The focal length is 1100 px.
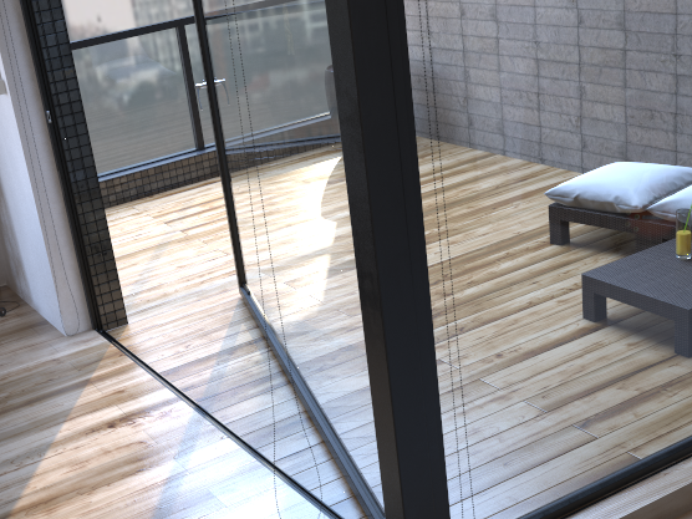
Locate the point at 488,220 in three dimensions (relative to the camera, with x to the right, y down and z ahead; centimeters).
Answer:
(36, -10, 289)

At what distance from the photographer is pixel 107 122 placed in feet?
23.4

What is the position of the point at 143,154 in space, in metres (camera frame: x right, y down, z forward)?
(-1.35, -0.70, 7.32)

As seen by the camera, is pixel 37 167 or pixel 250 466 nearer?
pixel 250 466

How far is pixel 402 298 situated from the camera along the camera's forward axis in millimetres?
2745

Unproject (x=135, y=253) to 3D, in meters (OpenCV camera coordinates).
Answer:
(-1.20, -0.04, 6.21)

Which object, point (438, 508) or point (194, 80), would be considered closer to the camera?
point (438, 508)

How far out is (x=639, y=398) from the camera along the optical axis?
338cm

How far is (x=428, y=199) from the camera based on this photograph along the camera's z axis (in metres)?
2.77

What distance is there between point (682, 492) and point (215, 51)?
2.54 meters

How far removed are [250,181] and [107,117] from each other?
299 cm

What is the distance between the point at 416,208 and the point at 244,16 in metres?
1.42

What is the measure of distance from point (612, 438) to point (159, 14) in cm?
4051

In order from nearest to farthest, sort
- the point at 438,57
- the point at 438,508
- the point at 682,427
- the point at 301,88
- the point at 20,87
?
the point at 438,57
the point at 438,508
the point at 301,88
the point at 682,427
the point at 20,87

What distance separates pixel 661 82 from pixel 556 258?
1.81ft

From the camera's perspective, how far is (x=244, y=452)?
3852 mm

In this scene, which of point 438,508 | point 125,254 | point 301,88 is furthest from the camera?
point 125,254

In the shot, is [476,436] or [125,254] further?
[125,254]

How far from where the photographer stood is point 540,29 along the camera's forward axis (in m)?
2.83

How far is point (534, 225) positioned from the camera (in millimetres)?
2981

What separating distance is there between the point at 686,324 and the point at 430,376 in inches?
38.6

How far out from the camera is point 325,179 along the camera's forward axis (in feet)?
10.3

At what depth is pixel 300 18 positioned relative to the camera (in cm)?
303
